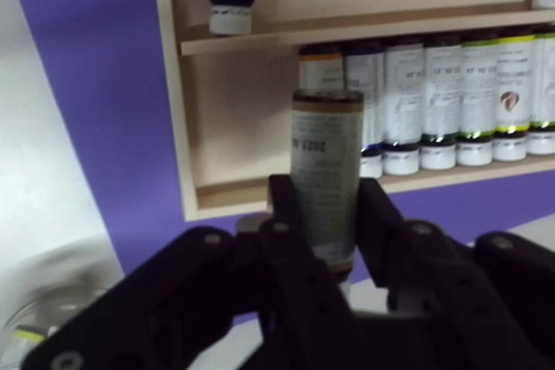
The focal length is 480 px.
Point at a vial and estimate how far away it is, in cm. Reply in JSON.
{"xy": [327, 111], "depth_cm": 15.2}
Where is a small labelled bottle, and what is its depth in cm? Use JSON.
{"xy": [234, 17], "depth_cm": 23.8}
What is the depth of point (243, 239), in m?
0.13
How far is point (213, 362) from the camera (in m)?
0.31
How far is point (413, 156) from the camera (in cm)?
27.0
